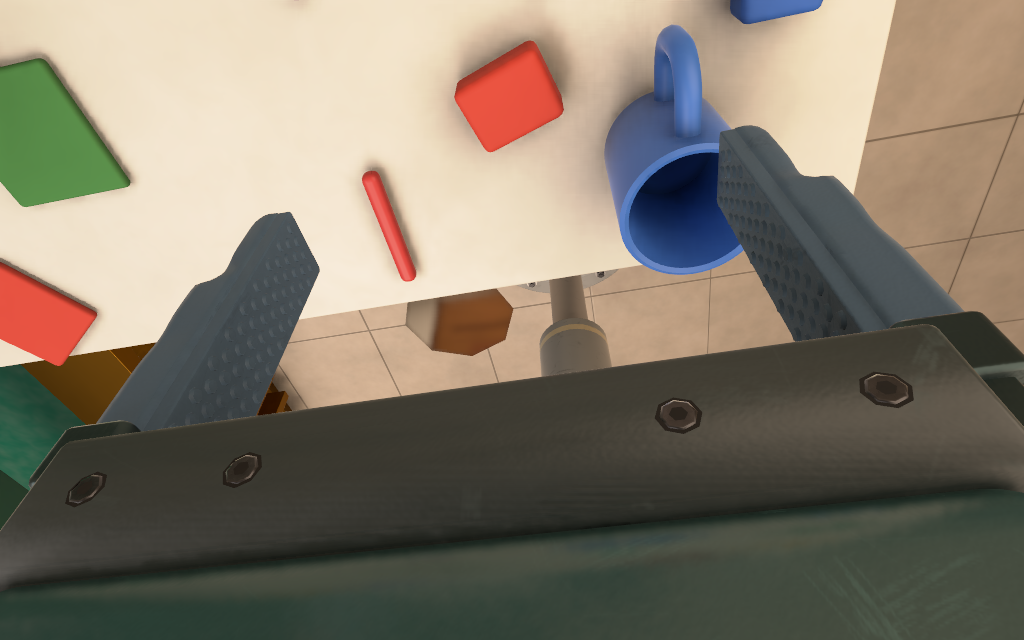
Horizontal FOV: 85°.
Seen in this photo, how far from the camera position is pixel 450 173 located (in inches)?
12.50

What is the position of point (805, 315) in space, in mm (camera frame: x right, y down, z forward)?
(52, -1, 100)

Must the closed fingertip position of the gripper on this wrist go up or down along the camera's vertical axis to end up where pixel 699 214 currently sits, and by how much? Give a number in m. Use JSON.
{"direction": "up", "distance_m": 0.025}

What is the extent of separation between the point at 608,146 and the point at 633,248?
6.5 cm

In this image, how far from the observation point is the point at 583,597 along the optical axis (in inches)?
1.85

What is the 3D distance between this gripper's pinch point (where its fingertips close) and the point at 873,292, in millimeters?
90

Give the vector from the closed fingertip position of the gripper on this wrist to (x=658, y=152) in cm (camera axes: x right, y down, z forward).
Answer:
(6.4, -4.0, 8.7)

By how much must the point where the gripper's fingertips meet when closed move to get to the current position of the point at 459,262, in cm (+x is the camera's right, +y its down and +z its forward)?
(-3.1, -0.6, 20.8)

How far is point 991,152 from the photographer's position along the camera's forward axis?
1.193m

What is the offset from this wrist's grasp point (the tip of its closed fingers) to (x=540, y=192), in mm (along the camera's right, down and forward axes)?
(19, -43, 176)

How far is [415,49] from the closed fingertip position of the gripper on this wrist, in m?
0.168

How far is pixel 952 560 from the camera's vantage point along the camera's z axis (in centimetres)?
4.4

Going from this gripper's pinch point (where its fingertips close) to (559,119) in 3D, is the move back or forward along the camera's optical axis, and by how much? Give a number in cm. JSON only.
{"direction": "forward", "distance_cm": 14.8}

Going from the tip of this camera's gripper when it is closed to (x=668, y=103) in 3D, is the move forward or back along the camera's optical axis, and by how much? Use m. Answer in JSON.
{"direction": "forward", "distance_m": 0.118}

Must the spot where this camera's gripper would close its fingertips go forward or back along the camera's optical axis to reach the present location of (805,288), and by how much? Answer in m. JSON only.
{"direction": "back", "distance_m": 0.053}

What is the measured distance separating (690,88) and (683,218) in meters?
0.087

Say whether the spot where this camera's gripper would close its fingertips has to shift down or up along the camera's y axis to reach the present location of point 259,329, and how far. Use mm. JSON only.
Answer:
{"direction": "down", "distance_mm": 32}

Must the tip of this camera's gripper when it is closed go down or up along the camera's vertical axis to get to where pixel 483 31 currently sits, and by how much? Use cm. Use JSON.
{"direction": "up", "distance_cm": 10.8}

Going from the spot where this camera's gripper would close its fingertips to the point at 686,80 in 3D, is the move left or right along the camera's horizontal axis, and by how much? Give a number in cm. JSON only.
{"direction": "right", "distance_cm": 7.1}

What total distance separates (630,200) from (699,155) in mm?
87
